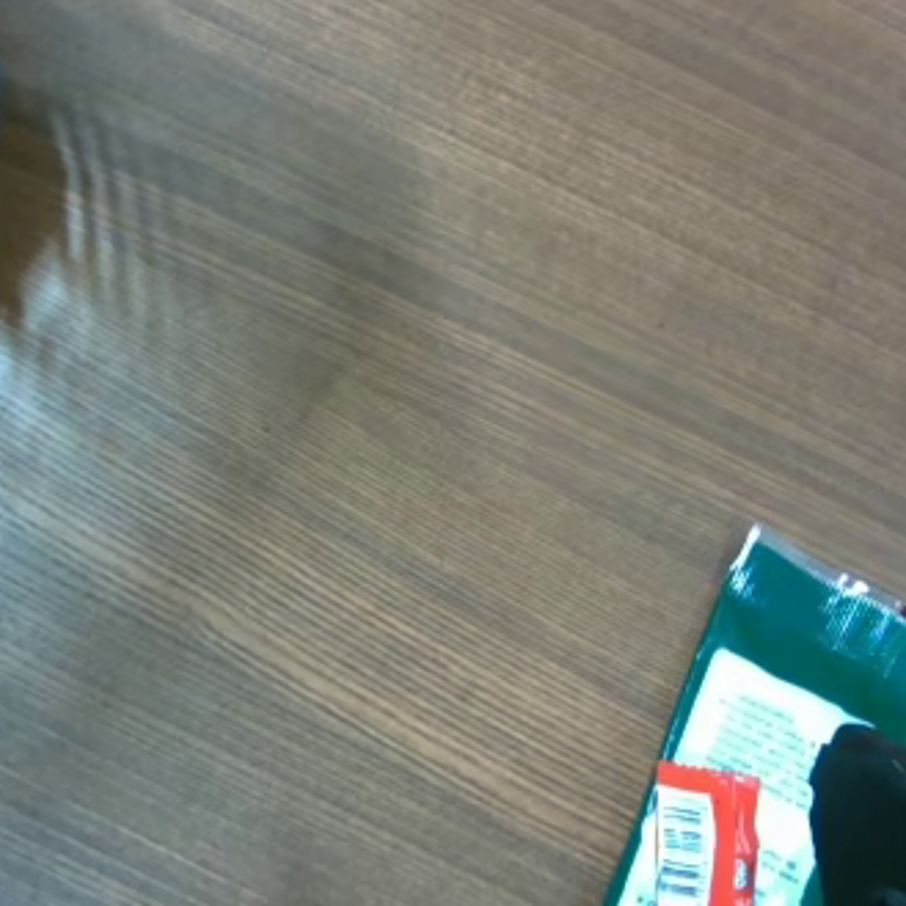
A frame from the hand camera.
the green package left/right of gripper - right
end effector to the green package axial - 16.5 cm
